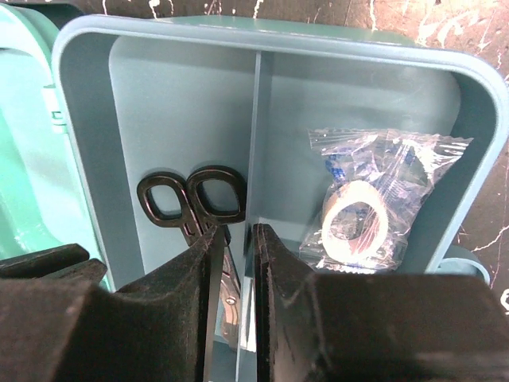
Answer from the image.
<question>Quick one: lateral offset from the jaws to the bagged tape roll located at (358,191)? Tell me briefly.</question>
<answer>Around 0.049 metres right.</answer>
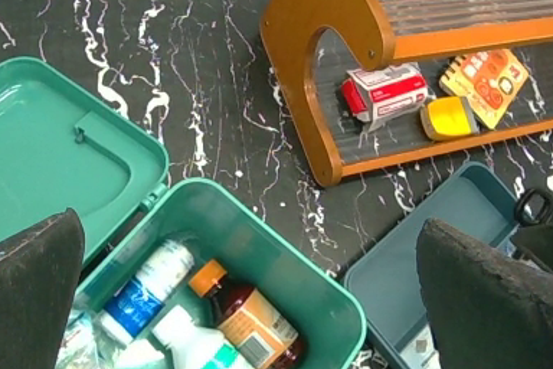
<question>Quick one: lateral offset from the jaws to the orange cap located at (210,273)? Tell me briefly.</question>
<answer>Around 0.032 metres left.</answer>
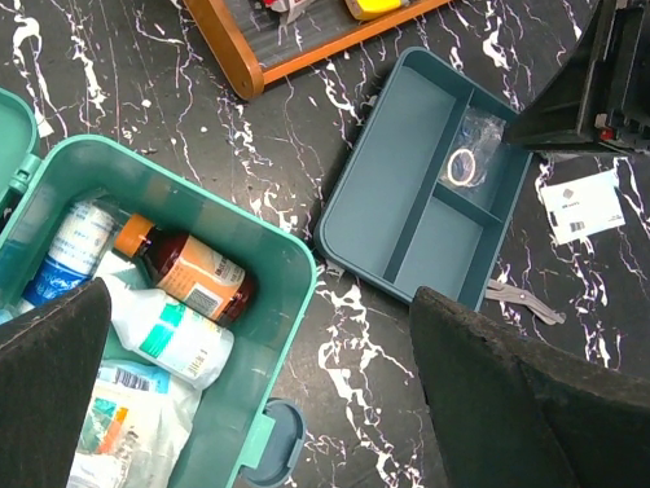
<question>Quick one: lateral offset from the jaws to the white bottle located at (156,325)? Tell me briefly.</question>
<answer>Around 0.068 metres left.</answer>
